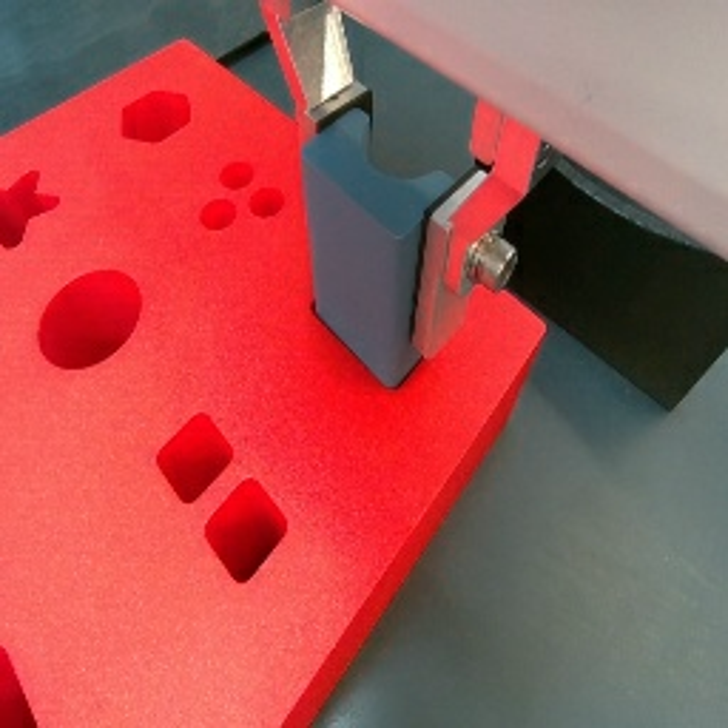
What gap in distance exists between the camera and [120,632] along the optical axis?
4.51 inches

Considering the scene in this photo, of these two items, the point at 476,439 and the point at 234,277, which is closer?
the point at 476,439

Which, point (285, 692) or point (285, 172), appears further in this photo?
point (285, 172)

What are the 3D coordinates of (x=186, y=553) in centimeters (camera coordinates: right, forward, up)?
(-4.7, 12.4, -3.9)

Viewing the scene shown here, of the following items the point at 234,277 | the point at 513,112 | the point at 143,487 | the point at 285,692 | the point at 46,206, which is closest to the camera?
the point at 513,112

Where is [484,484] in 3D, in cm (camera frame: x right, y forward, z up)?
(5.4, 18.7, -3.7)

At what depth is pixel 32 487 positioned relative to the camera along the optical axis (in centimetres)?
13.1

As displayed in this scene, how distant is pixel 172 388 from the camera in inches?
5.80

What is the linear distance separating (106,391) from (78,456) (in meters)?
0.018

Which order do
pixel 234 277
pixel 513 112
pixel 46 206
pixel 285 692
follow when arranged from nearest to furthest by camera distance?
1. pixel 513 112
2. pixel 285 692
3. pixel 234 277
4. pixel 46 206

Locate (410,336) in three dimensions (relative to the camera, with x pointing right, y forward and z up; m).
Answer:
(0.017, 0.136, 0.007)

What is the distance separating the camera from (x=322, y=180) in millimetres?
121

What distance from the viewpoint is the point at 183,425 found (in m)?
0.141

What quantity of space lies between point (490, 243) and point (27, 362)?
153mm

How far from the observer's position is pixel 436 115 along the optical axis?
304 mm

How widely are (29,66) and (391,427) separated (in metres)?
0.276

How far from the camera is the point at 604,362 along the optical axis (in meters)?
0.216

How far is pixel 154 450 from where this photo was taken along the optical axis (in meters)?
0.137

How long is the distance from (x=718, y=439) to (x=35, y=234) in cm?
30.0

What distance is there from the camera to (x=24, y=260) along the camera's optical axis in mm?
172

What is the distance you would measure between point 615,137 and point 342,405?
99 mm

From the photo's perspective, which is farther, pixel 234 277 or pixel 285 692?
pixel 234 277

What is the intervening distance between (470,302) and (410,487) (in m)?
0.061
